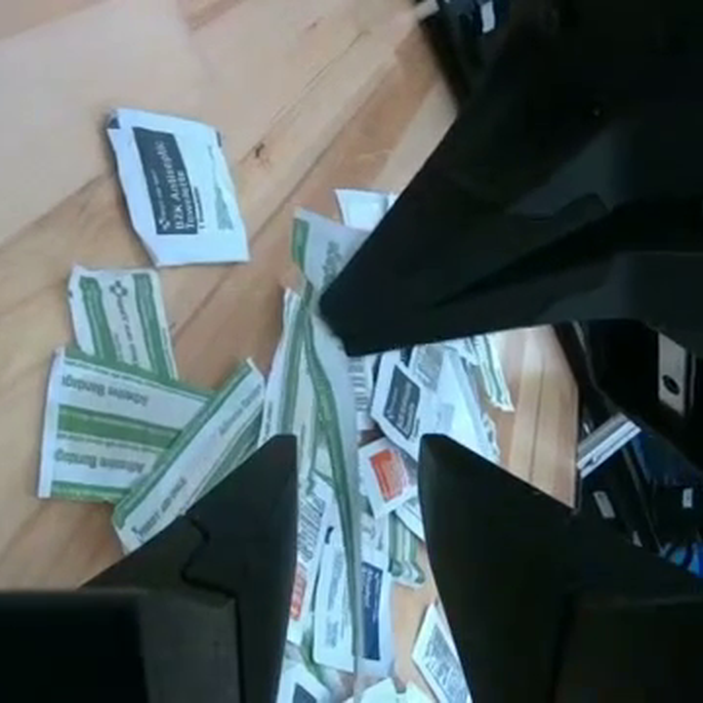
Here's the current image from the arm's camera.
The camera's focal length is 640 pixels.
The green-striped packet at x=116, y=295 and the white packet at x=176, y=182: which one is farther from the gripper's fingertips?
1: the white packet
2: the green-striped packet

1

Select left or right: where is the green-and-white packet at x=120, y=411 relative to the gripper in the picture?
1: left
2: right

1

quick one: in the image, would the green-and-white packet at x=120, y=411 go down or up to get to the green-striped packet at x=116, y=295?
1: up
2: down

1

